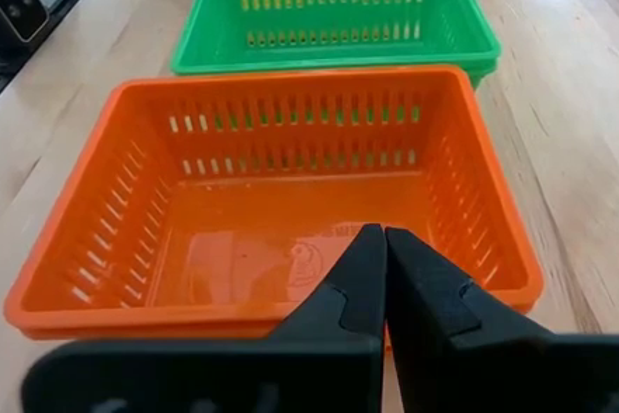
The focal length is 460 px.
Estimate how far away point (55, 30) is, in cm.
35.8
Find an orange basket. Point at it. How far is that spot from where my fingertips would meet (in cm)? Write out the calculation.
Where the fingertips would meet: at (387, 242), depth ≈ 10.9 cm
Orange basket: at (277, 188), depth ≈ 23.8 cm
Forward = object depth - fingertip depth = 23.8 - 10.9 = 12.9 cm
Right of the fingertips ≈ -4.5 cm
Down from the fingertips ≈ -0.6 cm
Distance = √(forward² + right² + down²) = √(12.9² + (-4.5)² + (-0.6)²) = 13.7 cm
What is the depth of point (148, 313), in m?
0.131
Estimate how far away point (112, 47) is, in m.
0.340
